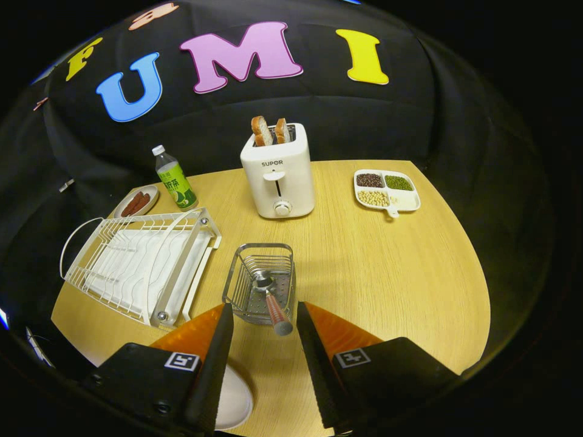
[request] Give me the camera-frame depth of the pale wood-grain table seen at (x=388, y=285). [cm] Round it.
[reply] 26 cm
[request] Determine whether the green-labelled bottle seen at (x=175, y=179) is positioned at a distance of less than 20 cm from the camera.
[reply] No
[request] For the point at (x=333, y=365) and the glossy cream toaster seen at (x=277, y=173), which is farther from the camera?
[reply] The glossy cream toaster seen at (x=277, y=173)
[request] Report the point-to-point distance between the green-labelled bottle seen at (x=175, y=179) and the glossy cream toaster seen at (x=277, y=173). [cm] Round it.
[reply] 26 cm
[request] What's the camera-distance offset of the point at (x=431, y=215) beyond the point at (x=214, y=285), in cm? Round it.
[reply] 6 cm
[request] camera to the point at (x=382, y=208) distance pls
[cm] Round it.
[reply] 37 cm
